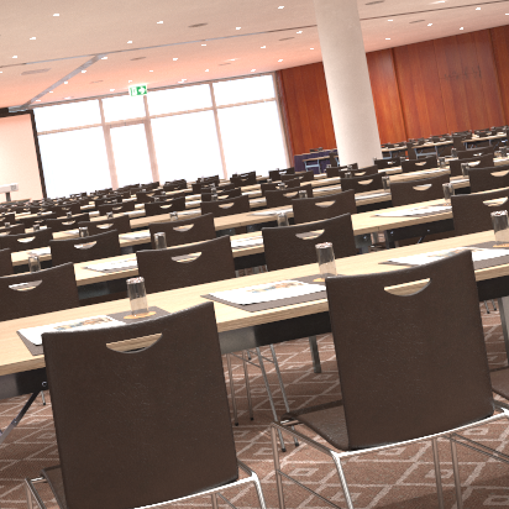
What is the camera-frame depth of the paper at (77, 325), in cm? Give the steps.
Opposite edges: (23, 339), (119, 320)
Real span parallel to the image plane ≈ 29.8 cm
Span in pixels = √((119 - 23)² + (339 - 320)²) = 98 px
Focal length ≈ 1100 px
Distance = focal length × real span / span in pixels = 1100 × 29.8 / 98 = 334.5 cm
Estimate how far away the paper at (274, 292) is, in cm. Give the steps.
Opposite edges: (215, 300), (323, 284)
Real span parallel to the image plane ≈ 34.6 cm
Span in pixels = √((323 - 215)² + (300 - 284)²) = 109 px
Distance = focal length × real span / span in pixels = 1100 × 34.6 / 109 = 349.2 cm
